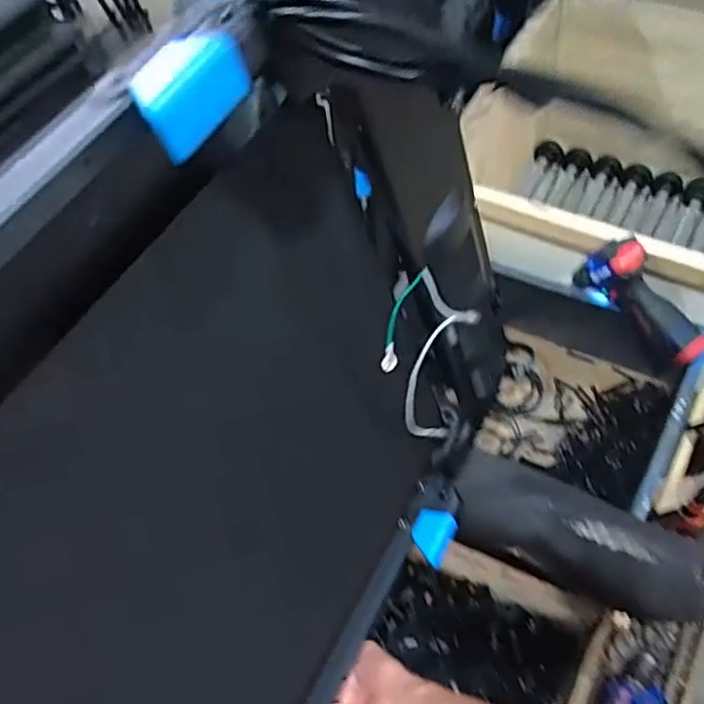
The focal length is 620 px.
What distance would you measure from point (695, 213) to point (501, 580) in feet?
3.126

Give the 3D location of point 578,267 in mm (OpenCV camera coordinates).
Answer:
(345, -126, 931)

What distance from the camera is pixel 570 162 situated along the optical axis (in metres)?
1.435

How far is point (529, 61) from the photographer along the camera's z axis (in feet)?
4.304

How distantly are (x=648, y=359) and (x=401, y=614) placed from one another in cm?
58.0

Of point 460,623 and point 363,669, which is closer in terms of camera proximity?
point 363,669

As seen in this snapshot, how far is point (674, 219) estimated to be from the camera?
4.328ft

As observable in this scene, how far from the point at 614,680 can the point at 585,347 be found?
564mm

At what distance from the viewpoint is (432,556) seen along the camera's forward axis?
0.619 meters

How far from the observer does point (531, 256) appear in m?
0.983

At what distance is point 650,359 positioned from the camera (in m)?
0.991

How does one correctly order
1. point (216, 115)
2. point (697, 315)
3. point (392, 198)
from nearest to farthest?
point (216, 115) → point (392, 198) → point (697, 315)

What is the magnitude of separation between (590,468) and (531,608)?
25.8 cm

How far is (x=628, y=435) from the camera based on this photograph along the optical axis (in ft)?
3.203

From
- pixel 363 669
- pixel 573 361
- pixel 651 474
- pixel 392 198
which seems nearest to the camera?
pixel 392 198

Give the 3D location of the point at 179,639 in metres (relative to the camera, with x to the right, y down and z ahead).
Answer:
(-0.142, 0.240, 0.505)

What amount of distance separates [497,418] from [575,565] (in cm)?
38.7

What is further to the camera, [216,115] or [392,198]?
[392,198]

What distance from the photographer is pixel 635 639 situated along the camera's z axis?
819 millimetres

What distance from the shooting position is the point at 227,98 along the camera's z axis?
0.311 meters

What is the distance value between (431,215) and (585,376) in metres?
0.646

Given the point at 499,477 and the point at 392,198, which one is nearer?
the point at 392,198

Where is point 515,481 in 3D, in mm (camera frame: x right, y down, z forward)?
(186, 146, 671)
